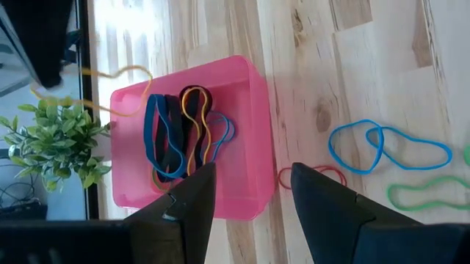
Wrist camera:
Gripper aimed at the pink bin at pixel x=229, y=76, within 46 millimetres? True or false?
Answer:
True
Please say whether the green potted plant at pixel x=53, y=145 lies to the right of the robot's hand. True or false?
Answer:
False
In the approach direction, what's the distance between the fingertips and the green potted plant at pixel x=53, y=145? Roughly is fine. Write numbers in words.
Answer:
Two hundred nineteen millimetres
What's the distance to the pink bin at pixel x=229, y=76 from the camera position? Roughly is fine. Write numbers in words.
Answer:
Three hundred twenty-seven millimetres
